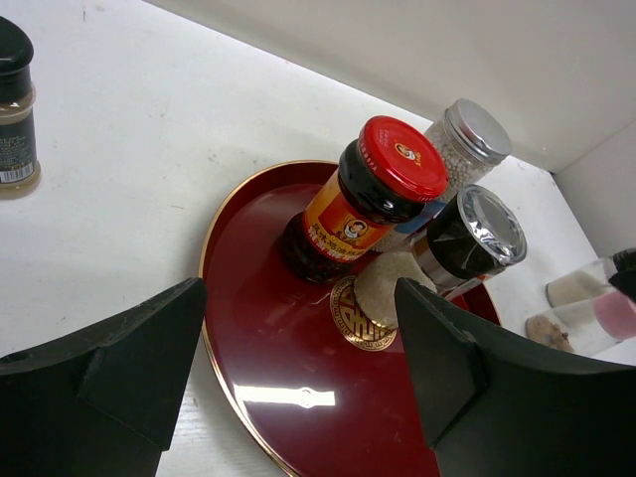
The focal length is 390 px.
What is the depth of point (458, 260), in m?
0.257
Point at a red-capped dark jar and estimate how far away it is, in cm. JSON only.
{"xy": [390, 174], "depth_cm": 22.7}
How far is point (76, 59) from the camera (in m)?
0.335
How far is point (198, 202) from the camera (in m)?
0.319
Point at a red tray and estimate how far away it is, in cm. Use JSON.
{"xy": [314, 380], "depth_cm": 28.2}
